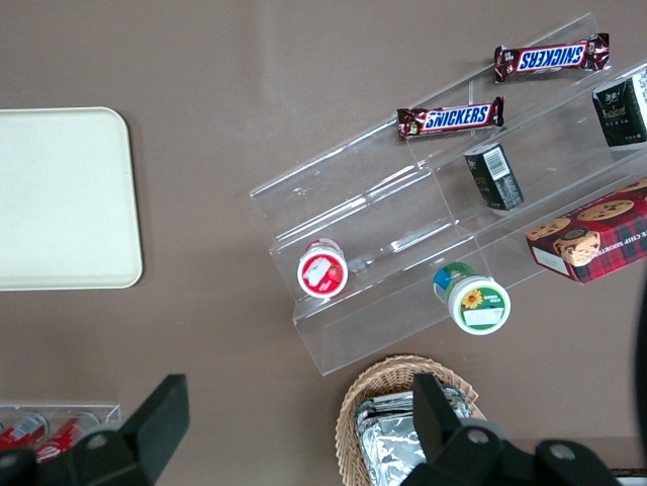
Input: Which is closer: the spot at (164,417), the spot at (121,299)?
Output: The spot at (164,417), it seems.
Input: Is the gap between the camera and the spot at (202,204) smaller than 9 in? Write 1 for yes and 0 for no.
Output: 0
Input: the depth at the spot at (425,368), in inches? Round it.
Output: 23 in from the camera.
Input: Report the depth value at the spot at (329,274). [inches] Round it.
Output: It's roughly 16 in from the lens.
Input: depth from camera for the spot at (423,357)
[inches] Round it.
Output: 23 in, roughly.
Input: Compute the depth of the spot at (402,346) in camera coordinates. [inches] Round it.
Output: Looks like 23 in.
